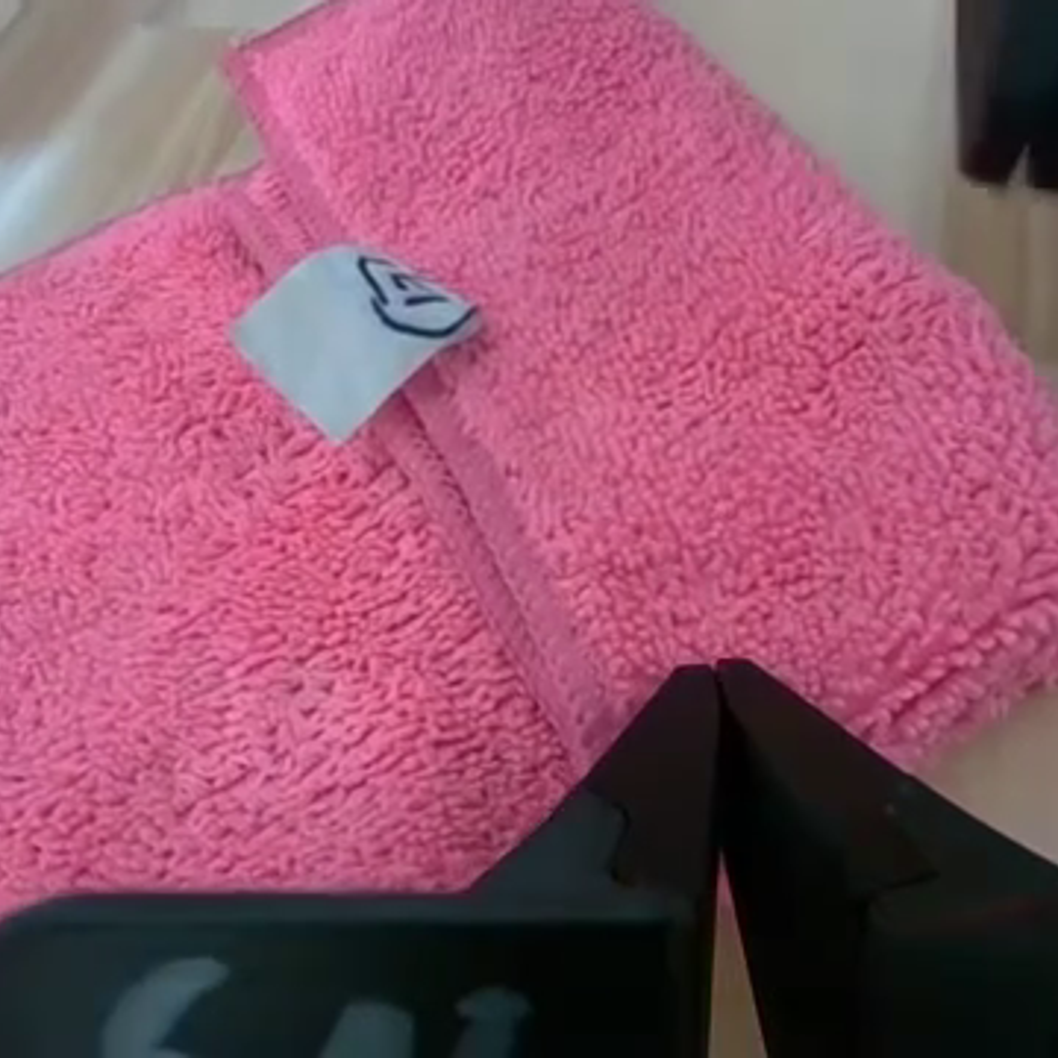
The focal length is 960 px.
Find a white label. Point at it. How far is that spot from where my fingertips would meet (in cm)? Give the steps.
Where the fingertips would meet: at (708, 706), depth ≈ 11.0 cm
White label: at (348, 333), depth ≈ 14.0 cm
Forward = object depth - fingertip depth = 14.0 - 11.0 = 3.0 cm
Right of the fingertips ≈ -5.0 cm
Down from the fingertips ≈ -4.9 cm
Total distance = √(forward² + right² + down²) = √(3.0² + (-5.0)² + (-4.9)²) = 7.6 cm
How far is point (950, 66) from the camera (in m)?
0.175
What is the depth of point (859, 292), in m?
0.135
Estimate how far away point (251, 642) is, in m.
0.131
